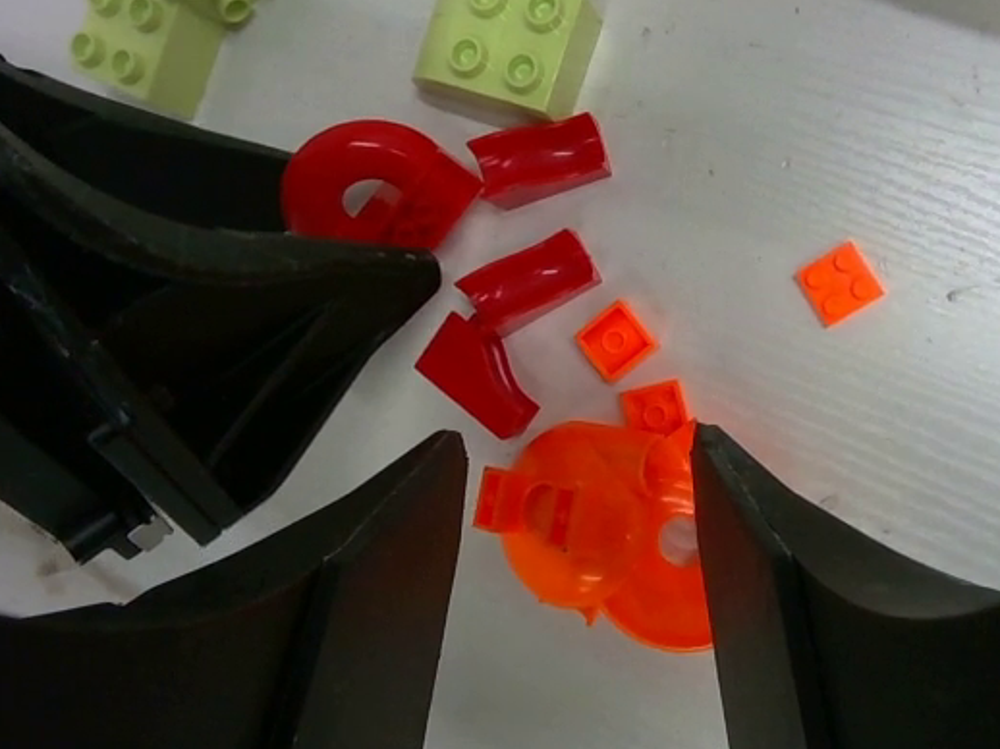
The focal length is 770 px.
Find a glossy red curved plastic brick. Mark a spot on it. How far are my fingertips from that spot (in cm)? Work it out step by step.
Where the fingertips would meet: at (577, 444), depth ≈ 14.9 cm
Glossy red curved plastic brick: at (427, 194), depth ≈ 19.9 cm
Forward = object depth − fingertip depth = 19.9 − 14.9 = 5.0 cm
Right of the fingertips ≈ -4.1 cm
Down from the fingertips ≈ -5.9 cm
Straight-line distance = √(forward² + right² + down²) = √(5.0² + (-4.1)² + (-5.9)²) = 8.8 cm
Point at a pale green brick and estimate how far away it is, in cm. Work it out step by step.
Position in the image: (512, 35)
Opposite edges: (432, 20), (589, 60)
Size in the image = √((589 − 432)² + (60 − 20)²) = 162 px
True size ≈ 4.3 cm
Distance from the camera = focal length × true size / size in the image = 770 × 4.3 / 162 = 20.4 cm
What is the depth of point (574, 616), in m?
0.209
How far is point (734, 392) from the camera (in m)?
0.198
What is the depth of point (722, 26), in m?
0.198
